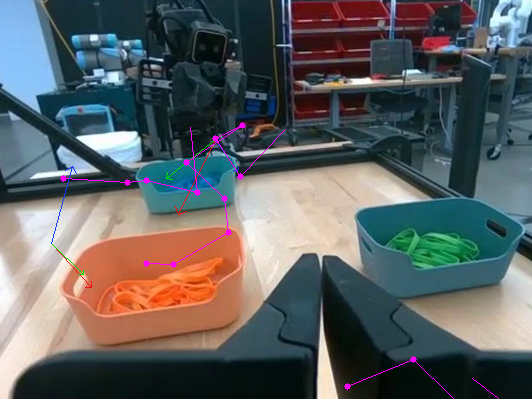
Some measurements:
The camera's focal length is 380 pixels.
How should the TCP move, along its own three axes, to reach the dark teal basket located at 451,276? The fingertips need to go 0.145 metres right, 0.133 metres down and 0.217 metres forward.
